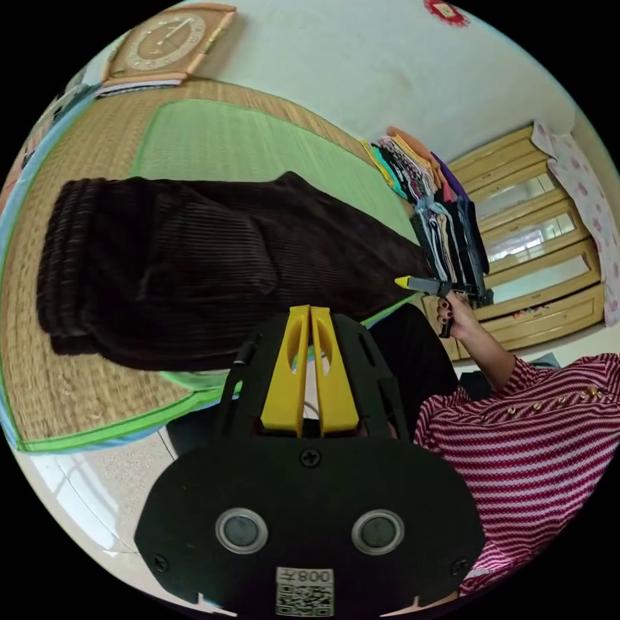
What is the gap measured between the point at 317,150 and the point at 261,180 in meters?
0.344

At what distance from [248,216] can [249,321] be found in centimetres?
14.9

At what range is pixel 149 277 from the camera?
0.152m

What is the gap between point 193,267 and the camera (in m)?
0.184

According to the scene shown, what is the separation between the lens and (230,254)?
213mm

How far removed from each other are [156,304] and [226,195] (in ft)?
0.588

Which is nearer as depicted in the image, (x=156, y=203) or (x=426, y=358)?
(x=156, y=203)

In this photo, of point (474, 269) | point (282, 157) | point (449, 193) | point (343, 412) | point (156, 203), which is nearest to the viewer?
point (343, 412)

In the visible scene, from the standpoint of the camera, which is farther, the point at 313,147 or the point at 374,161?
the point at 374,161

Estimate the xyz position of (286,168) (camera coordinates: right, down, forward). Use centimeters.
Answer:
(-5.7, -33.5, 37.7)

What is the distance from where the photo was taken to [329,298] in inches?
11.87

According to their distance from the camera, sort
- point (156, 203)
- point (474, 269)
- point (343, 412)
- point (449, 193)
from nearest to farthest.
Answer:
point (343, 412) < point (156, 203) < point (474, 269) < point (449, 193)

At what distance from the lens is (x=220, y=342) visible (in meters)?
0.188

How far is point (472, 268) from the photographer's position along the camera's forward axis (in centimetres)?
70.7

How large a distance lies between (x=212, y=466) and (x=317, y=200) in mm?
428

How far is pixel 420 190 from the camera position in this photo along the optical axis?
2.881 ft

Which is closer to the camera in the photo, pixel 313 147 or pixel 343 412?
pixel 343 412

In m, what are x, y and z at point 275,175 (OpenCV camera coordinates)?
(-0.075, -0.291, 0.349)

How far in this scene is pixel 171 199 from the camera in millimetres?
170

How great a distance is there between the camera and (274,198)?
0.290m

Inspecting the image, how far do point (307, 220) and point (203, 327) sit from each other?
0.857ft

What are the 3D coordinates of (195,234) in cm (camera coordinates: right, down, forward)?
(-13.4, -8.8, 18.9)

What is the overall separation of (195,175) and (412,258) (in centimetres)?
71.4
